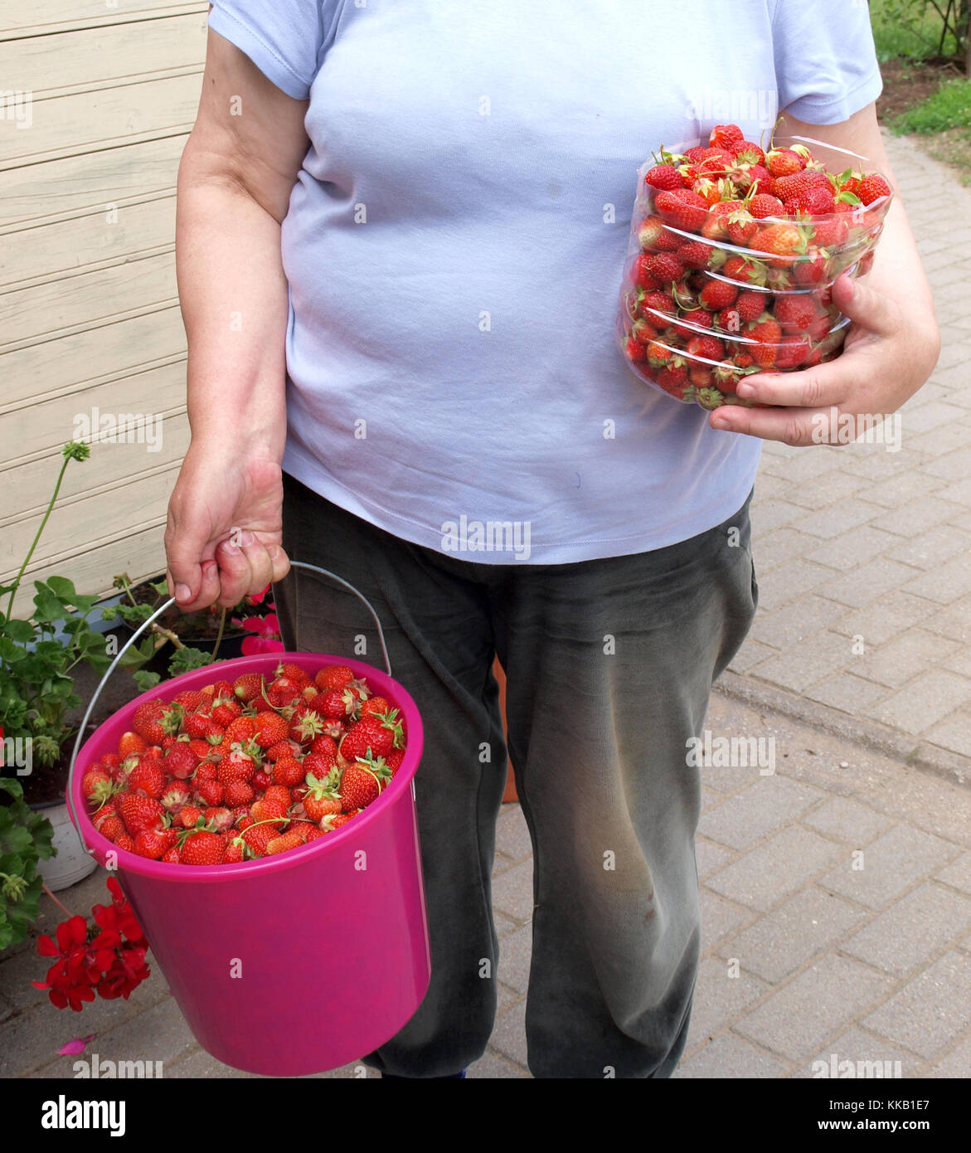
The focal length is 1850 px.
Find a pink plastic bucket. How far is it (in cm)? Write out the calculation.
Position in the image: (287, 916)
Endpoints: (208, 667), (332, 1067)
Size in the image = sqrt((332 - 208)^2 + (1067 - 667)^2) = 419 px
Real size: about 35.5 cm
Distance from the camera = focal length * real size / size in the image = 1850 * 35.5 / 419 = 156.7 cm
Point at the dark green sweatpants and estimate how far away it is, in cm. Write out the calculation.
Position in the image: (567, 768)
Endpoints: (503, 565), (604, 1072)
Size in the image = sqrt((604 - 503)^2 + (1072 - 565)^2) = 517 px
Real size: about 46.9 cm
Distance from the camera = focal length * real size / size in the image = 1850 * 46.9 / 517 = 167.8 cm
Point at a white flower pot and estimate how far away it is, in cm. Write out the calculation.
Position in the image: (65, 851)
Endpoints: (56, 804), (70, 887)
Size in the image = sqrt((70 - 56)^2 + (887 - 804)^2) = 84 px
Real size: about 10.5 cm
Distance from the camera = focal length * real size / size in the image = 1850 * 10.5 / 84 = 231.2 cm
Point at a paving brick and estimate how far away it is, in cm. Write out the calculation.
Position in the image: (814, 1007)
Endpoints: (750, 1039), (880, 973)
Size in the image = sqrt((880 - 750)^2 + (1039 - 973)^2) = 146 px
Real size: about 16.8 cm
Distance from the camera = focal length * real size / size in the image = 1850 * 16.8 / 146 = 212.9 cm
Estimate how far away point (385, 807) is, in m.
1.514
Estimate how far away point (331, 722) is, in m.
1.624
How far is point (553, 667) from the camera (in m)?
1.608
